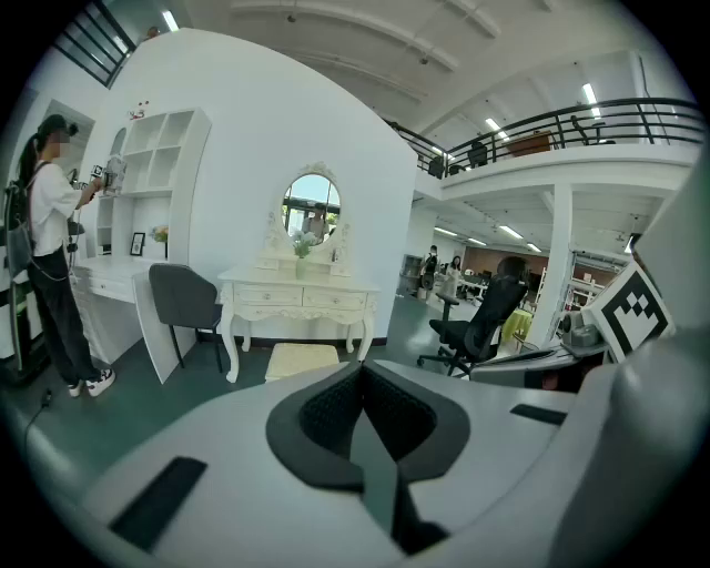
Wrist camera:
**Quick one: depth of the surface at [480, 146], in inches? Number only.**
105.4

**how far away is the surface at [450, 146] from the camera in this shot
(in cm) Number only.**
341.8

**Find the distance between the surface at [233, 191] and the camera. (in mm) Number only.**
1012

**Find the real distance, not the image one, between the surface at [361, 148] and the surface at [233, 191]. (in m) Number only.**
1.108

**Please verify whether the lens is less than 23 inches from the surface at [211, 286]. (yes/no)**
No

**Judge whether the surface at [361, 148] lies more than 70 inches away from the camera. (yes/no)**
No

